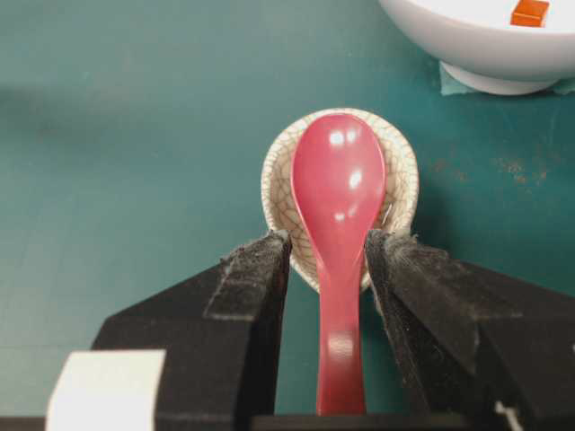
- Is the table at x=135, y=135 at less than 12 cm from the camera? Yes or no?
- No
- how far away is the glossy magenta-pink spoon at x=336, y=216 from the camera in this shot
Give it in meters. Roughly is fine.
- 0.22 m.
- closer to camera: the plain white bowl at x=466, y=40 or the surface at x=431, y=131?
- That would be the plain white bowl at x=466, y=40.
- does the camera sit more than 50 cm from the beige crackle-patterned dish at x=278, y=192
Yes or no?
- No
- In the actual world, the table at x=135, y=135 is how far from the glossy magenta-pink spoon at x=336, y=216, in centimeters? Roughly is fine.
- Around 12 cm, point to point.
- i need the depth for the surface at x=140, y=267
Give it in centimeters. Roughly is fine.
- That's 25 cm.
